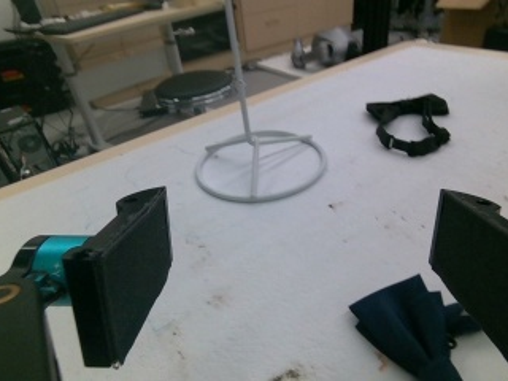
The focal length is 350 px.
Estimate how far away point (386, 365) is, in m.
0.185
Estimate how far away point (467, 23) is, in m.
2.014
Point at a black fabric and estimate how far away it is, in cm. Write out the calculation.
Position in the image: (404, 315)
Endpoints: (392, 360), (440, 296)
Span in the image = sqrt((440 - 392)^2 + (360 - 296)^2) = 80 px
Real span ≈ 4.6 cm
Distance from the camera = focal length * real span / span in the image = 350 * 4.6 / 80 = 20.1 cm
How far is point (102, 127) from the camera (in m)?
2.155
